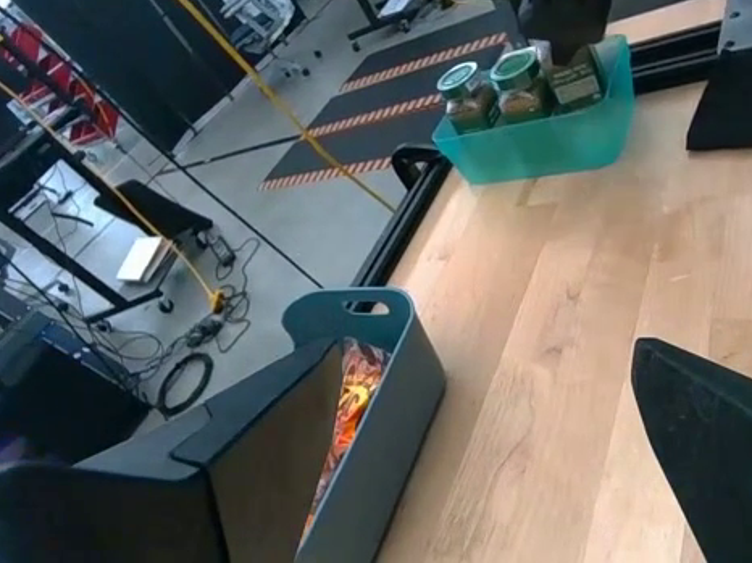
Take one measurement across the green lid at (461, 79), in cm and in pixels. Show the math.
True span ≈ 4.4 cm
Edge pixels: (444, 97), (476, 65)
Span in the image = √((476 − 444)² + (97 − 65)²) = 45 px
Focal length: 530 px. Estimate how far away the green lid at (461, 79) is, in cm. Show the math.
Distance = focal length × true span / span in the image = 530 × 4.4 / 45 = 51.8 cm
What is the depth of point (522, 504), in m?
0.315
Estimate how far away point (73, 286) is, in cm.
320.6
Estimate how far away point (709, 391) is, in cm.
8.1
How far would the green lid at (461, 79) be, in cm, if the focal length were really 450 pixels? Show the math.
Distance = focal length × true span / span in the image = 450 × 4.4 / 45 = 44.0 cm
